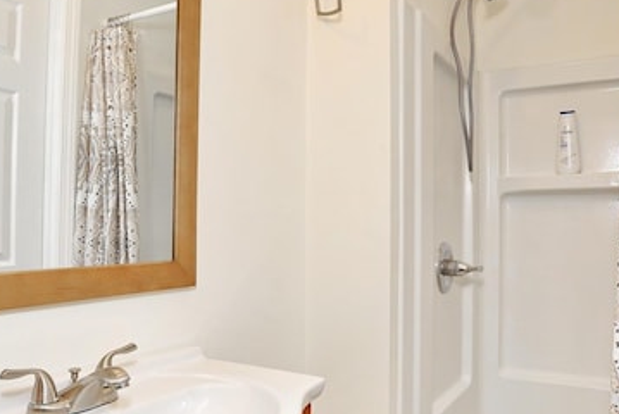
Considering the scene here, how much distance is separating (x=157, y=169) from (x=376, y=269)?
63 cm

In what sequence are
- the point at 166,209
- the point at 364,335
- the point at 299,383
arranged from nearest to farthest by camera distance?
the point at 299,383 < the point at 166,209 < the point at 364,335

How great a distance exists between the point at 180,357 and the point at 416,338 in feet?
2.47

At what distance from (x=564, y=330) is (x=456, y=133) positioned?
91cm

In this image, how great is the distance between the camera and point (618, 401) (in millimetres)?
1137

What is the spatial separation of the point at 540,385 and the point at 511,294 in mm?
386

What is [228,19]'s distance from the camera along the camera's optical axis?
130 centimetres

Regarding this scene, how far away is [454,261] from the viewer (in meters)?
1.80

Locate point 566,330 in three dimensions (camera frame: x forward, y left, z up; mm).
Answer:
(1973, -1047, -502)

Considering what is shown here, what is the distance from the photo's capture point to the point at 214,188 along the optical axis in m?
1.24

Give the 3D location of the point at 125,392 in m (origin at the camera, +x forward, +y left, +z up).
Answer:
(0.92, 0.32, -0.32)

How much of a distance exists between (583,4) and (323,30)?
1.20 metres

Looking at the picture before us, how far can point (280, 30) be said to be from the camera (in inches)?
57.6

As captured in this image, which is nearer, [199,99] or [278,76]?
[199,99]

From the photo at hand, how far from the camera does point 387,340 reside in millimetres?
1387

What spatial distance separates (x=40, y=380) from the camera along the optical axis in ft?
2.65

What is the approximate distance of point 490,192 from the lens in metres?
2.14

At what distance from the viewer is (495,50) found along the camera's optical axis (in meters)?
2.18

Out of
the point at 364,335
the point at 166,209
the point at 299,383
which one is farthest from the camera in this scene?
the point at 364,335

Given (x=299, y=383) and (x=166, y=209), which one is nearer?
(x=299, y=383)

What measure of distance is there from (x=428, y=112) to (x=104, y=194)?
3.38 ft

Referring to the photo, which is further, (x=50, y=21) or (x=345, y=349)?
(x=345, y=349)

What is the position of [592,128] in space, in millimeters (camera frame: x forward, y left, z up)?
(1962, -1130, 312)
